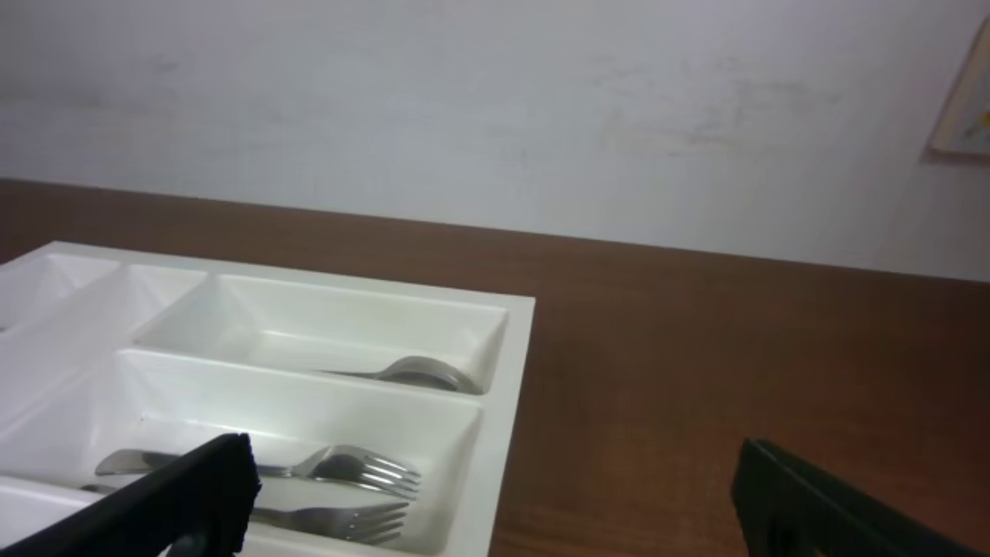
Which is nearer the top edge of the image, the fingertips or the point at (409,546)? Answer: The fingertips are closer to the top edge than the point at (409,546).
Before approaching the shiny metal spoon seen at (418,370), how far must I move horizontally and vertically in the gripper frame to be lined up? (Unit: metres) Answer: It's 0.055 metres left and 0.145 metres down in the gripper's frame.
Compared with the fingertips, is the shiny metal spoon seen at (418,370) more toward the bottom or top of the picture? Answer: The shiny metal spoon seen at (418,370) is closer to the top edge than the fingertips.
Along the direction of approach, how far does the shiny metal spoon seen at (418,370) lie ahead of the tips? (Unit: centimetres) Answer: Still 23.5 centimetres.
